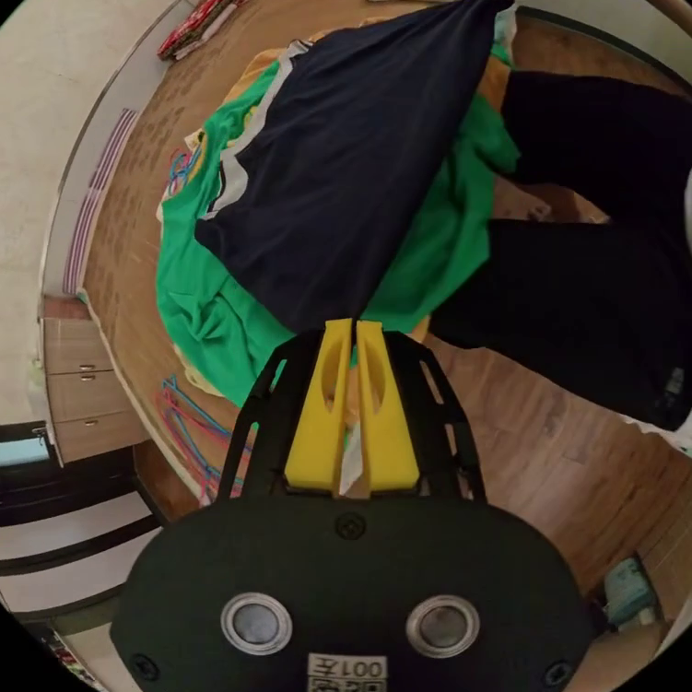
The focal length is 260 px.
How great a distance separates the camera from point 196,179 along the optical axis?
1.334 feet

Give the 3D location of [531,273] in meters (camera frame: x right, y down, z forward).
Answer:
(0.175, -0.066, 0.199)

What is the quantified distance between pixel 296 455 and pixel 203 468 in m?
0.655

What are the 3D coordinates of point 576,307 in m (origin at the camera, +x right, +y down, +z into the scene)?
(0.204, -0.030, 0.171)

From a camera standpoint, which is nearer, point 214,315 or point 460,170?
point 460,170

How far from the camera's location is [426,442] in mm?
71

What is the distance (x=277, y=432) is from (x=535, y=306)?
0.242 meters

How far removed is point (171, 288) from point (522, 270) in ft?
1.843

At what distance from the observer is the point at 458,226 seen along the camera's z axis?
0.225 m

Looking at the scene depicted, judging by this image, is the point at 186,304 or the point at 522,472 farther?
the point at 522,472

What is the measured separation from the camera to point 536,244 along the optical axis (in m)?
0.197

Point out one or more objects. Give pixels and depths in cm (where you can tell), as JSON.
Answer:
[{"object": "green garment", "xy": [215, 310], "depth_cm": 38.5}, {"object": "black short sleeve shirt", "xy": [353, 162]}]

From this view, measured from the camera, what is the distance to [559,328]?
0.615 ft

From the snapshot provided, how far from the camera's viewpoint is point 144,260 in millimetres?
688

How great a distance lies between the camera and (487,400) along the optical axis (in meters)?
0.797

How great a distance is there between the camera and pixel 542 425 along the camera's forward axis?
2.359 feet

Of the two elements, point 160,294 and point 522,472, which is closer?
point 160,294

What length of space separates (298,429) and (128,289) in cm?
108.3
